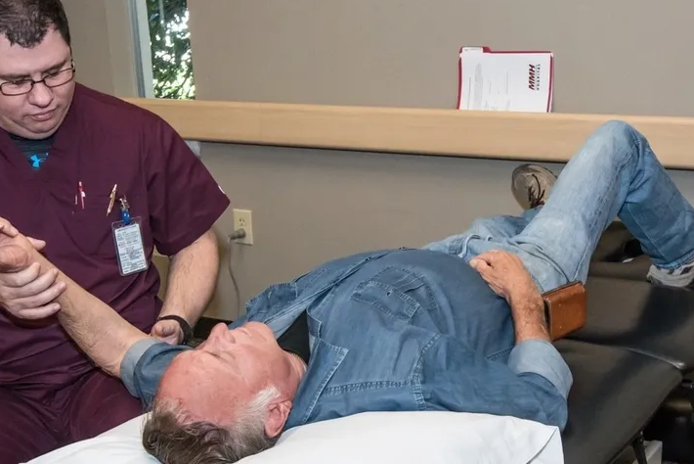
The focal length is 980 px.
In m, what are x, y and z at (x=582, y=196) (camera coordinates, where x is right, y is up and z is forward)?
(0.48, 0.07, 2.05)

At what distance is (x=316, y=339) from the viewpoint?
164 cm

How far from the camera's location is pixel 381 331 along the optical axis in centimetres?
156

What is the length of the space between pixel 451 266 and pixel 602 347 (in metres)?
0.33

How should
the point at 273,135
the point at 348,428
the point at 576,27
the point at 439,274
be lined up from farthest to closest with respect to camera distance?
the point at 273,135 → the point at 576,27 → the point at 439,274 → the point at 348,428

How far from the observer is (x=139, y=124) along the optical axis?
1.97 m

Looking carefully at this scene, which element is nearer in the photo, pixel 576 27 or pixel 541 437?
pixel 541 437

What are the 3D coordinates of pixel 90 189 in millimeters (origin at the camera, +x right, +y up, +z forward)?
(-495, 82, 1877)

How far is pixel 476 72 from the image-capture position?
268 centimetres

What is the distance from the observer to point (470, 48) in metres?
2.68

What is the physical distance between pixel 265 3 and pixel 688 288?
5.09 ft

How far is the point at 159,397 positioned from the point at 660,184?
1221mm

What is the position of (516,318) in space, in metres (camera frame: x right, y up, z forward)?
(0.29, -0.15, 1.69)

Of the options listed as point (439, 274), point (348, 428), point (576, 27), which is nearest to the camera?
point (348, 428)

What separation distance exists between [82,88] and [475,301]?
920 millimetres

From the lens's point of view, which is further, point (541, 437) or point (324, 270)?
point (324, 270)

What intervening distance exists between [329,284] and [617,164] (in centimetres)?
72

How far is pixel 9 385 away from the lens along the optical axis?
1.81 metres

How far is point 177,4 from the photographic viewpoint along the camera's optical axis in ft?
11.0

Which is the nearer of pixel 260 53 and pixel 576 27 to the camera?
pixel 576 27

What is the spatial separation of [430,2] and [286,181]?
75 cm

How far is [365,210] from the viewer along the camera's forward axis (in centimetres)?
299

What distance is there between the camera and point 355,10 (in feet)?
9.33
